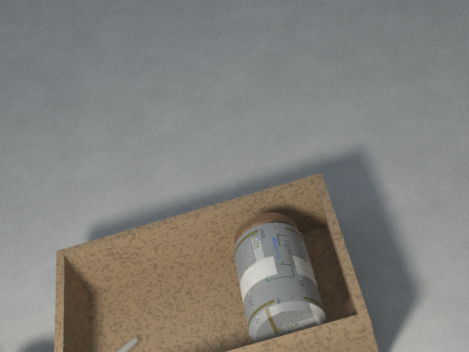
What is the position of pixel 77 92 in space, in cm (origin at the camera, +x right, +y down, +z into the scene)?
(-23.6, -12.5, 126.6)

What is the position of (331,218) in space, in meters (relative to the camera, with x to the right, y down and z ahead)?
(0.098, 0.042, 0.850)

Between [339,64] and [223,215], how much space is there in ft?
1.131

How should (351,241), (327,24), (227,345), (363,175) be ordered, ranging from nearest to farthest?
(227,345) → (351,241) → (363,175) → (327,24)

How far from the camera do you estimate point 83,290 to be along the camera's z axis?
0.948m

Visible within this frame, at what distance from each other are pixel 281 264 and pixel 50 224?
374 millimetres

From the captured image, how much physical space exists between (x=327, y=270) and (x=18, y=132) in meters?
0.557

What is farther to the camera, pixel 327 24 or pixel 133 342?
pixel 327 24

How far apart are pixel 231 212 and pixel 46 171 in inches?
13.88

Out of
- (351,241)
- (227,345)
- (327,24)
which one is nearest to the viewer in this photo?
(227,345)

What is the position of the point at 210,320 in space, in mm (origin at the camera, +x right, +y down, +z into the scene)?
(-25, 152, 891)

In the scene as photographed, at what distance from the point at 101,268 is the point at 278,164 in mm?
254

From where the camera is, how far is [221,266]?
940 mm

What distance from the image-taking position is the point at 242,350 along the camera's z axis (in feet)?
2.506

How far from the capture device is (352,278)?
2.590ft

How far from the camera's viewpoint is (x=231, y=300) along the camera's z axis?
0.902 m

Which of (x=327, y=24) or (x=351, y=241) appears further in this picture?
(x=327, y=24)

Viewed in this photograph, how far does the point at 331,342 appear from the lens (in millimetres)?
766

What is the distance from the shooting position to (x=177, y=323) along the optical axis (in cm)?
89.9

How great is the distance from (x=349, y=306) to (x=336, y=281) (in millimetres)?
36

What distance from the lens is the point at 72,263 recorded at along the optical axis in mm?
924

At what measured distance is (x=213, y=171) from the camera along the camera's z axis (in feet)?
3.478
